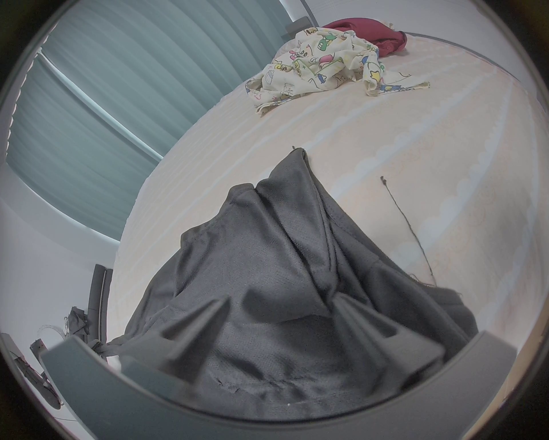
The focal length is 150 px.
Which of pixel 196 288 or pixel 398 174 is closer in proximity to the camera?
pixel 398 174

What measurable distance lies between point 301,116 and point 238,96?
58.1 centimetres

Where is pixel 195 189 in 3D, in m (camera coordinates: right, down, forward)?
(-0.161, -0.062, 0.279)

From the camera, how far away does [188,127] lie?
3.705ft

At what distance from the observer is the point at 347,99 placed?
17.4cm

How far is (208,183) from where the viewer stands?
25.9 centimetres

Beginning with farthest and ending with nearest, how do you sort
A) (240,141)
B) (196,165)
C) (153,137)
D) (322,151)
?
(153,137) > (196,165) > (240,141) > (322,151)

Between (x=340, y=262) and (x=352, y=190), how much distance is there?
0.066 metres

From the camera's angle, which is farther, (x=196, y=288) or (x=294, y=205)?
(x=196, y=288)

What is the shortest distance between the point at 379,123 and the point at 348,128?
0.122 ft

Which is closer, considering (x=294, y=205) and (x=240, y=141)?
(x=294, y=205)

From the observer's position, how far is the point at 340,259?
0.302ft

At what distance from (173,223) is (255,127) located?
0.257 meters

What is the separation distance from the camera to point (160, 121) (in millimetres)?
973

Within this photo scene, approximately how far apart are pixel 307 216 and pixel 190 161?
17.77 inches

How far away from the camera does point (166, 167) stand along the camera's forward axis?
2.104 feet

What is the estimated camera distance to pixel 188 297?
0.530ft

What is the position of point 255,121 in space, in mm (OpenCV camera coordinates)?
(-40, -213, 284)

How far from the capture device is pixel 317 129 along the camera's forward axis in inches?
6.90

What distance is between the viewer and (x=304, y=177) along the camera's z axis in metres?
0.130

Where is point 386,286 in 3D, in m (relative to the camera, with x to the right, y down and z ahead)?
(0.068, 0.041, 0.072)

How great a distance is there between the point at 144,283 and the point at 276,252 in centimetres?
32.9

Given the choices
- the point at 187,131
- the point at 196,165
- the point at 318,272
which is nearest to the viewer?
the point at 318,272
